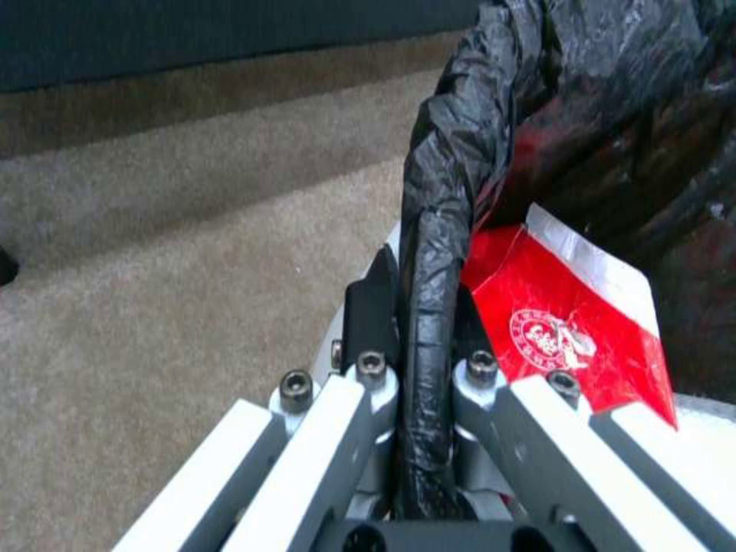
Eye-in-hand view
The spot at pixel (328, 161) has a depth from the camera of 0.559 metres.
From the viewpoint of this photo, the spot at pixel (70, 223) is 0.428 metres away.
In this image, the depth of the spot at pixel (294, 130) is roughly 0.564 metres.
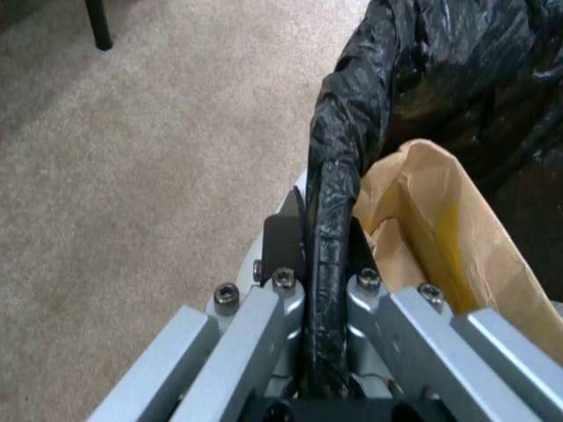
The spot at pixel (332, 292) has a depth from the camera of 0.087 metres.
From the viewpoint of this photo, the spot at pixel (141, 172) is 0.422 metres away.
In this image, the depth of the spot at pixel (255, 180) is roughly 0.466 metres.
